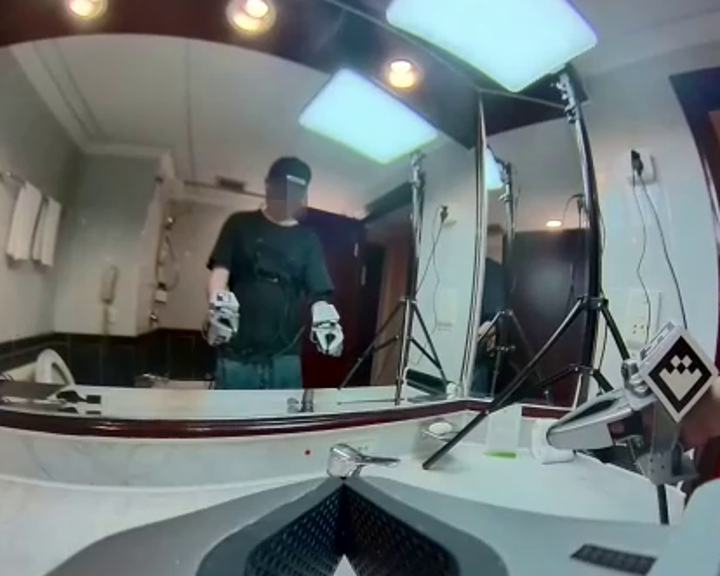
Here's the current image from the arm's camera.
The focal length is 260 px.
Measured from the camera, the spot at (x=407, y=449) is 55cm away.
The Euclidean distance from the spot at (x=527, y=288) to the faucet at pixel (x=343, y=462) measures 91cm.
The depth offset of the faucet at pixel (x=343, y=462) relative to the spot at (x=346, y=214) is -176cm.
